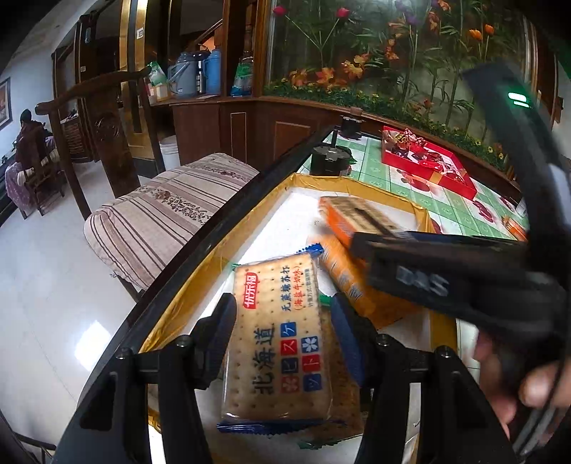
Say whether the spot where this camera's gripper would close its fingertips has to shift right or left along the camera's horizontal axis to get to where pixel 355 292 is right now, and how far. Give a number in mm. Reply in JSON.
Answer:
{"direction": "right", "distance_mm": 50}

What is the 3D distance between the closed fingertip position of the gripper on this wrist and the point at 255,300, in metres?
0.018

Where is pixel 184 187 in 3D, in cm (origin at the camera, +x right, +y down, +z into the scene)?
(-31.7, -16.7, 63.3)

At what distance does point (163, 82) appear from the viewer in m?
1.147

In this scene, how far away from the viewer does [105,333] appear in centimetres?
75.8

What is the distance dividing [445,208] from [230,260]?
15.16 inches

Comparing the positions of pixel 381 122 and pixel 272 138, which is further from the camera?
pixel 272 138

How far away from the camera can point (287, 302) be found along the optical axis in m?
0.125

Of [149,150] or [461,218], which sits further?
[149,150]

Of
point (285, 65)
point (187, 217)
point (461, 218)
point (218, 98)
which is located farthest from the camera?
point (218, 98)

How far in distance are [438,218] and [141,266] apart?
1.920 feet

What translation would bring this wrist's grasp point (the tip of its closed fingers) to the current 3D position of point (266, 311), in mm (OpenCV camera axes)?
(-10, 7, -6)

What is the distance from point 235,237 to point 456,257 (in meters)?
0.164

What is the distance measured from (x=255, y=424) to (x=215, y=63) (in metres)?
1.677

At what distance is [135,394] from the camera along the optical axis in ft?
0.160

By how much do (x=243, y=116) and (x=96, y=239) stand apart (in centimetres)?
118.3

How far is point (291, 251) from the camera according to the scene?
221 millimetres

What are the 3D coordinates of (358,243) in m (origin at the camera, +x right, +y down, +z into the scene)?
(0.052, 0.003, 0.147)

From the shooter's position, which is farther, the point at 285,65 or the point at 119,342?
the point at 285,65

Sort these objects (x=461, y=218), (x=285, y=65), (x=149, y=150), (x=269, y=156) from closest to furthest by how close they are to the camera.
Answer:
(x=461, y=218), (x=285, y=65), (x=269, y=156), (x=149, y=150)

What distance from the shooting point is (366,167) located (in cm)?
40.5

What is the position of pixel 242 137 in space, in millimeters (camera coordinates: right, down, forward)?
(-282, -687, 1347)

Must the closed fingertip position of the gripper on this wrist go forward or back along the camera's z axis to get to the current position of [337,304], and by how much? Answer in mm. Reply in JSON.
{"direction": "back", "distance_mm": 24}

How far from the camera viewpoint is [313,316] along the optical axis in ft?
0.378

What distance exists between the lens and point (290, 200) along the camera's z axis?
0.282 meters

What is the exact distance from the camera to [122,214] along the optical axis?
0.453m

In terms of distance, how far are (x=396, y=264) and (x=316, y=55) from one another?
4.639 feet
